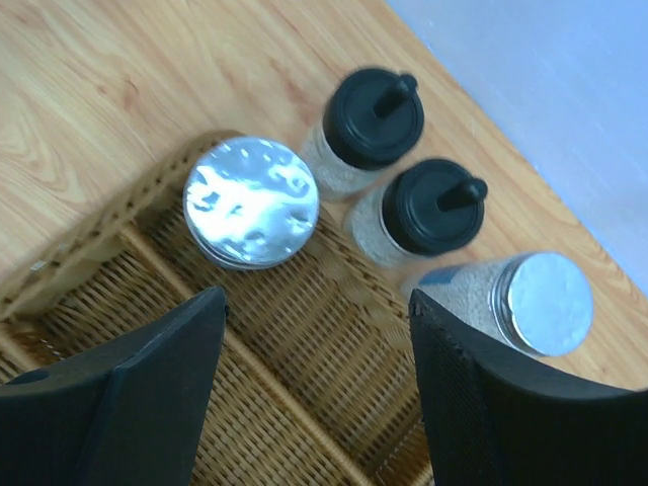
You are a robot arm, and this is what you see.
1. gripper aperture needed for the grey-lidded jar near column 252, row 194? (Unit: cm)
about 5.8 cm
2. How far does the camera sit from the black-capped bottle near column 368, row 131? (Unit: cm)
about 26.7 cm
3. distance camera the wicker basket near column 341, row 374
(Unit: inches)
about 13.5 in
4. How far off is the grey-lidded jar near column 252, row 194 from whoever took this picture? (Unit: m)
about 0.189 m
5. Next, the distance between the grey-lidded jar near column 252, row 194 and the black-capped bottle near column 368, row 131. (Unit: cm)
about 10.7 cm
